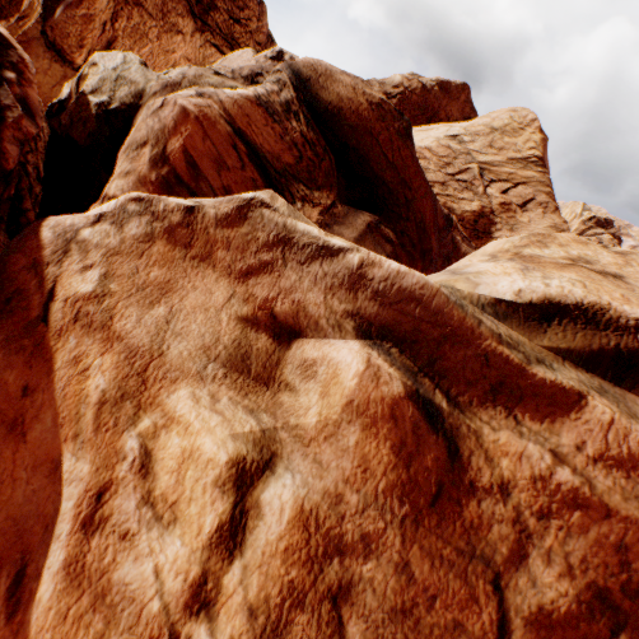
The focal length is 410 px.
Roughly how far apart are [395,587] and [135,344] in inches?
142

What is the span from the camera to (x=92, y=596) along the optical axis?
3.68 metres

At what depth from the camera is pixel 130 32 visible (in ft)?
87.5

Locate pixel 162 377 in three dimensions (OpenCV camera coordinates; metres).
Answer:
(-1.82, 0.66, 4.62)

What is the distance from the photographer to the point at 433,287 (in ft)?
14.1

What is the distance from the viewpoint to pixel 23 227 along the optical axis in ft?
29.0

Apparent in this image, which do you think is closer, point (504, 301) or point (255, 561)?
point (255, 561)

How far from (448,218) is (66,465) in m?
15.7

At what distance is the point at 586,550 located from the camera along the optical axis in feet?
11.6

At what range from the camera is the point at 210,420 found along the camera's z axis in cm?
430

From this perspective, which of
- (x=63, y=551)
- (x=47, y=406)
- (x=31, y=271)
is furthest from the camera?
(x=31, y=271)

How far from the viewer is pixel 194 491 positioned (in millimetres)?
3964

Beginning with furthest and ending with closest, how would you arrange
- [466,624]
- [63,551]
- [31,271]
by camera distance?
1. [31,271]
2. [63,551]
3. [466,624]

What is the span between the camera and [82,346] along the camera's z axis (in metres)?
4.69

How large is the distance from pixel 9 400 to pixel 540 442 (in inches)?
219

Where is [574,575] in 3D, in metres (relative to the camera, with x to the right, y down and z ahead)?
(2.09, 2.11, 3.55)

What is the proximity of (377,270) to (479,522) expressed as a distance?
257 centimetres

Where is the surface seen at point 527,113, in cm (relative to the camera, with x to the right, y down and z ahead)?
(2128, -2121, 4262)

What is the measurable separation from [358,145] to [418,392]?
8.87 meters

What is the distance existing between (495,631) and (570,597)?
0.68 meters

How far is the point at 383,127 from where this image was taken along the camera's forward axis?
1138cm

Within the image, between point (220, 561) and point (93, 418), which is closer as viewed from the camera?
point (220, 561)

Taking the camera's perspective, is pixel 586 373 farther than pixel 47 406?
No
